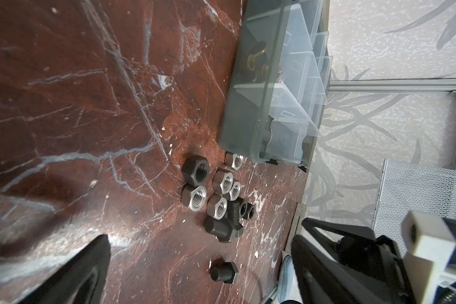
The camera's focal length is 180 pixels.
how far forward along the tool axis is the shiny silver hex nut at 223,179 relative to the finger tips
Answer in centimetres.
10.1 centimetres
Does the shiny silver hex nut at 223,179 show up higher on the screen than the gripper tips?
yes
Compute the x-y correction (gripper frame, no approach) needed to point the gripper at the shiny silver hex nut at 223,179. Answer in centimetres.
2.6 centimetres to the right; 3.5 centimetres down
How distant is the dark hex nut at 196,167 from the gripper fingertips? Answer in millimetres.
72 millimetres
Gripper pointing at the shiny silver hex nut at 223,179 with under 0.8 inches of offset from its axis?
no
